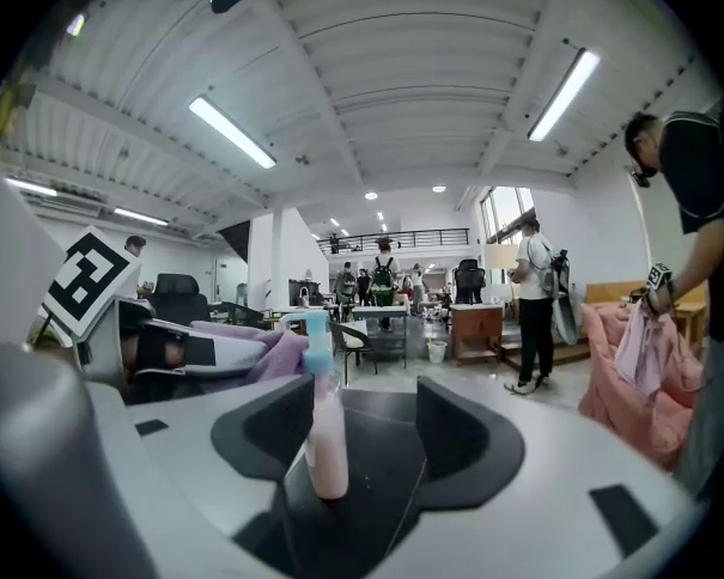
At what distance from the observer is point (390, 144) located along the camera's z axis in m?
1.990

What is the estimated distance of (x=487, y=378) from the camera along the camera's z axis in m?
1.596

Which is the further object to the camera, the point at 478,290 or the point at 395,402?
the point at 478,290

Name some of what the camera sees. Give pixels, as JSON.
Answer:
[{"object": "soap dispenser", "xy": [323, 443]}]

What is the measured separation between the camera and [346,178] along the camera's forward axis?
8.864ft

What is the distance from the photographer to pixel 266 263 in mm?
3664

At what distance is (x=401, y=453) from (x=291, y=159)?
10.015ft

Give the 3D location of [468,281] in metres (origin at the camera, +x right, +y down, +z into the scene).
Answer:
(1.575, -0.115, 2.446)

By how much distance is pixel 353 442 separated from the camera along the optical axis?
0.215m

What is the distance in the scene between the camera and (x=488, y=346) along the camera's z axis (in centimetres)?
210.3

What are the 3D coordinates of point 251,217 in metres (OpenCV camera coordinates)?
(-2.248, -1.480, 3.213)

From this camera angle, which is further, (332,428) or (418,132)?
(418,132)

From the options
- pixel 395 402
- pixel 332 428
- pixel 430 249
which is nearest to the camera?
pixel 332 428

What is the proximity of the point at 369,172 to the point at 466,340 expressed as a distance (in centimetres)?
287.6

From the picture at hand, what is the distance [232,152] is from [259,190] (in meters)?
1.031

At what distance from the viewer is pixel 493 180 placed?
2208 millimetres

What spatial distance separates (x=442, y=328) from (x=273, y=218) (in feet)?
12.062

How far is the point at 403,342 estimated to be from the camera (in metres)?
2.433
